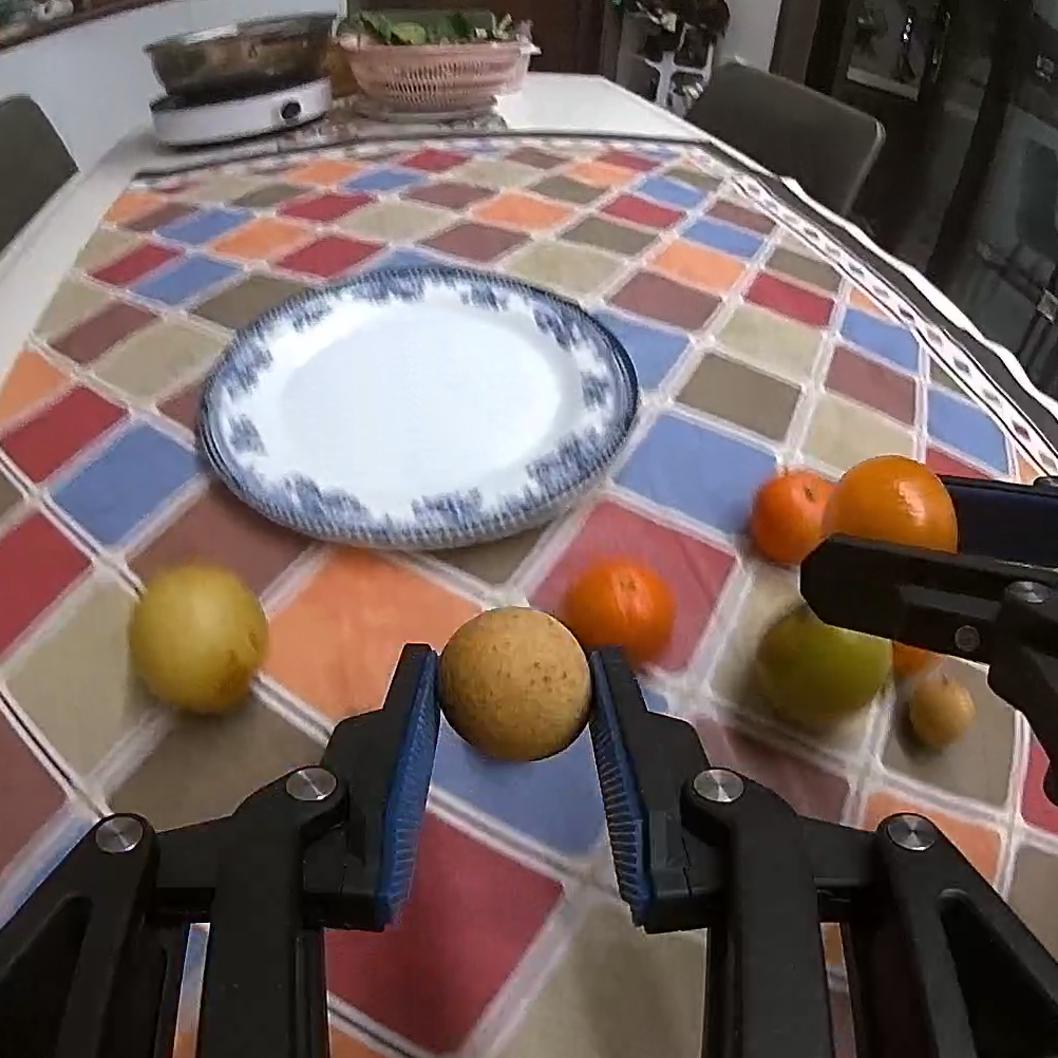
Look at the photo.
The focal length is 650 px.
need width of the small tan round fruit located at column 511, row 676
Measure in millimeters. Roughly 26 millimeters.
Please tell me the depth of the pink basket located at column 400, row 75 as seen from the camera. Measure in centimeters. About 64.3 centimeters from the camera.
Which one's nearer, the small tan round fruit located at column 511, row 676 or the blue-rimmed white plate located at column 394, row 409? The small tan round fruit is closest.
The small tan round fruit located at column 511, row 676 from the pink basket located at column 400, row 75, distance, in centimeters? Around 76.9 centimeters.
